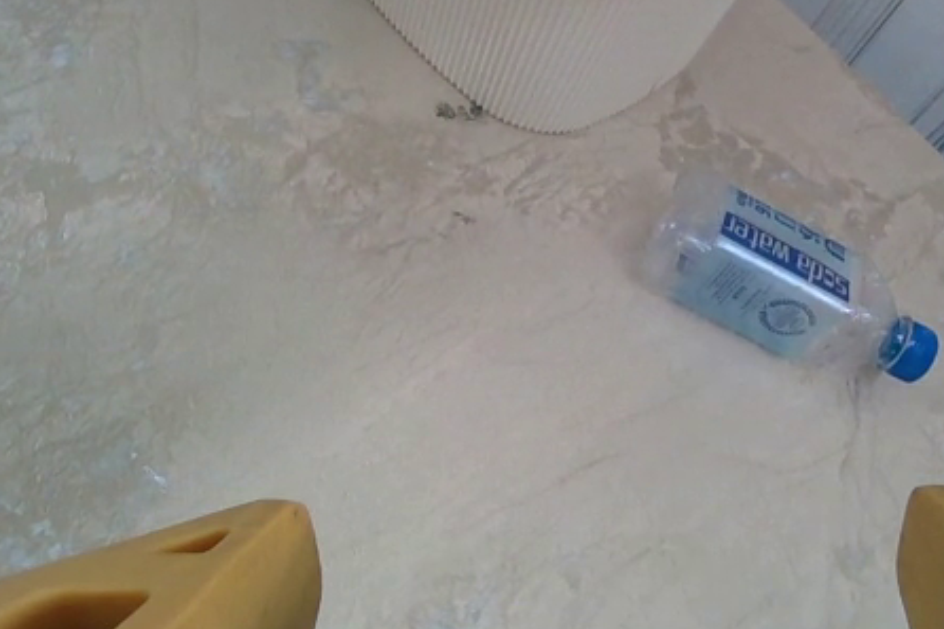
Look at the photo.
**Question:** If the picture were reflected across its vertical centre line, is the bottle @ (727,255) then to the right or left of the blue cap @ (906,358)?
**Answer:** right

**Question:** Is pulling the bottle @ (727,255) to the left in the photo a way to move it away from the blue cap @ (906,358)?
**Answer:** yes

